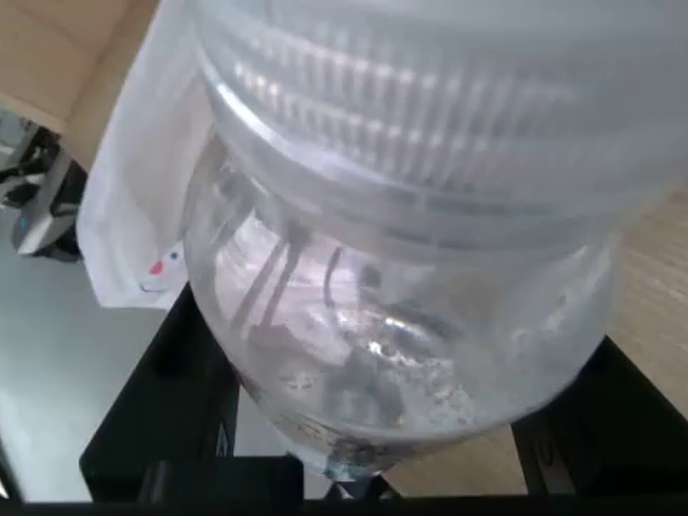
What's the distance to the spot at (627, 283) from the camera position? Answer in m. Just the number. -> 0.281
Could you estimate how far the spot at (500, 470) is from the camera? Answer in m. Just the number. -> 0.288
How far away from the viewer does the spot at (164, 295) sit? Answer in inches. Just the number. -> 15.2
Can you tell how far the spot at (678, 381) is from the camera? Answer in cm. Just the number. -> 25.7
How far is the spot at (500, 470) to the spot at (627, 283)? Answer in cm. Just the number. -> 13.4
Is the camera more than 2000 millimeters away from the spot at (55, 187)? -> no
